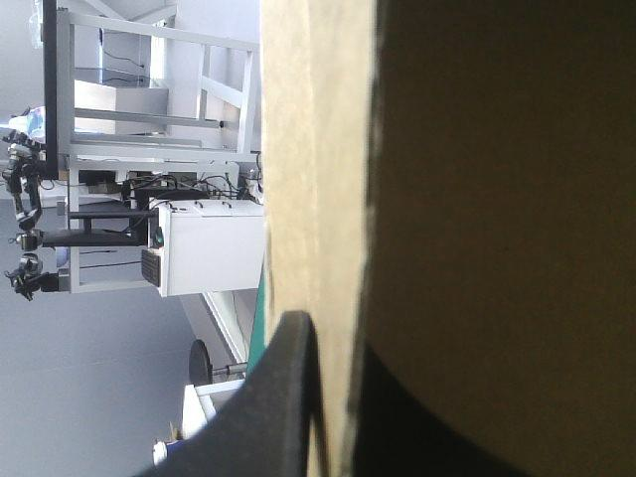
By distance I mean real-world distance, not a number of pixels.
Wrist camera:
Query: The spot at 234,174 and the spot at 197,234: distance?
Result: 60.3cm
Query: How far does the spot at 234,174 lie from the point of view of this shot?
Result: 339.6cm
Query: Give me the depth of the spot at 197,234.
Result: 296.7cm
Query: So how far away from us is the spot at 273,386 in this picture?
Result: 8.2cm
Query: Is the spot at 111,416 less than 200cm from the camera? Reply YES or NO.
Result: NO
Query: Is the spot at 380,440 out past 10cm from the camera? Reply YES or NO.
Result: NO
